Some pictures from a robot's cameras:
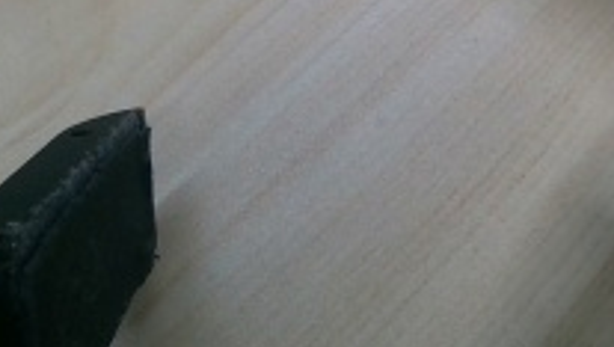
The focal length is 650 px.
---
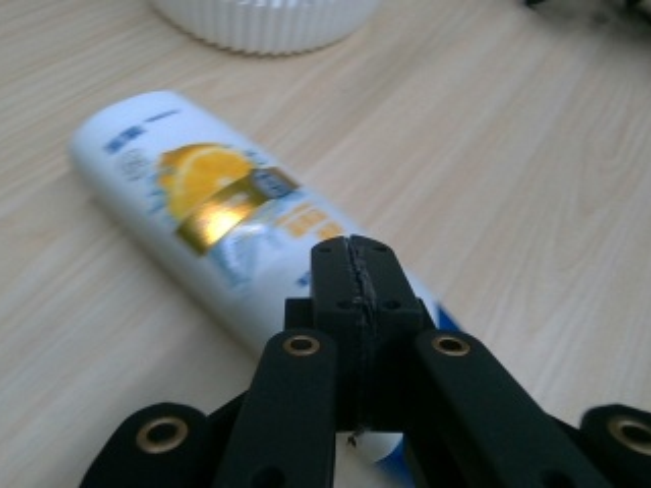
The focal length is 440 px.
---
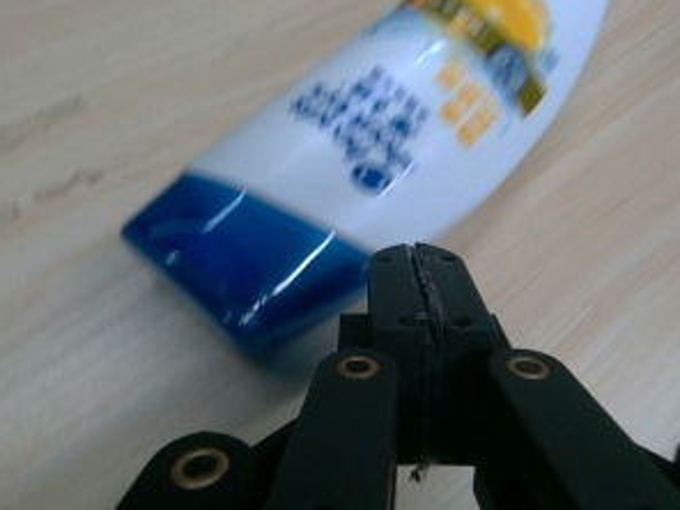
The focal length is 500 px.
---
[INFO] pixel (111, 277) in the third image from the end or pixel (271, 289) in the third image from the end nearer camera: pixel (111, 277) in the third image from the end
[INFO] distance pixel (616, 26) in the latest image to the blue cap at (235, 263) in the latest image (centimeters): 18.7
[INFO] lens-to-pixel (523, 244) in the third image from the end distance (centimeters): 10.4
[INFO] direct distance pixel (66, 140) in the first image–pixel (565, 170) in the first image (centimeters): 7.9
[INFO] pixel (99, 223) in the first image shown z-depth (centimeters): 7.6
